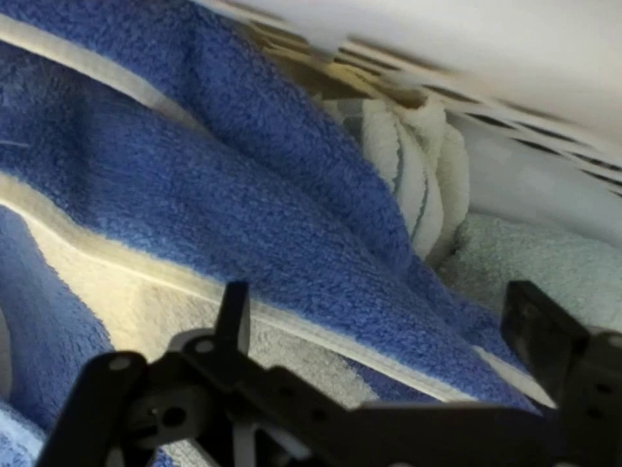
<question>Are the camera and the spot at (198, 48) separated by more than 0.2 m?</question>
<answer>no</answer>
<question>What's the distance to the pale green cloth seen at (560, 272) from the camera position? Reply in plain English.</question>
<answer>Close to 0.274 m.</answer>
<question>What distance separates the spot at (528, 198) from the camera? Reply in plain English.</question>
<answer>I'd estimate 0.278 m.</answer>
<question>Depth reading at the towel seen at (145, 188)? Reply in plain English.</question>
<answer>I'd estimate 0.155 m.</answer>
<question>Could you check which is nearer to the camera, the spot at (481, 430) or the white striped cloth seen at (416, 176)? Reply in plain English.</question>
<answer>The spot at (481, 430) is closest.</answer>
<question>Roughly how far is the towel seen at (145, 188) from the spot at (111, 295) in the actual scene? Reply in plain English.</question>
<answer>Estimated: 0.054 m.</answer>
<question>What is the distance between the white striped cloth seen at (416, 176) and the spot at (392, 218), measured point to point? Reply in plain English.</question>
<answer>Just about 0.030 m.</answer>
